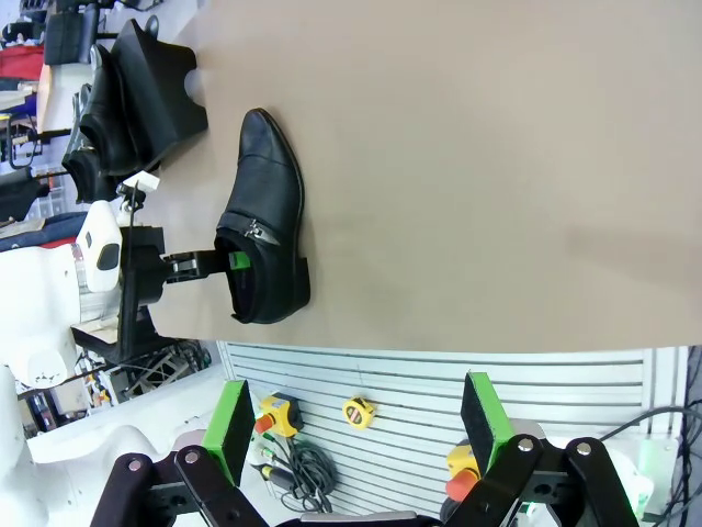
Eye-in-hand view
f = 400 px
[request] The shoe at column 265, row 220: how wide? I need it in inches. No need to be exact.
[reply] 4
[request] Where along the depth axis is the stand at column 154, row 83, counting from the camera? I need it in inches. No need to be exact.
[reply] 21
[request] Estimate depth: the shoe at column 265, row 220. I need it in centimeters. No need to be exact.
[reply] 47
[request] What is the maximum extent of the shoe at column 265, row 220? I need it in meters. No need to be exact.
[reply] 0.28
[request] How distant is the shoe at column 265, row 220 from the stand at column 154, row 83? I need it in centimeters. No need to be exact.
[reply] 32
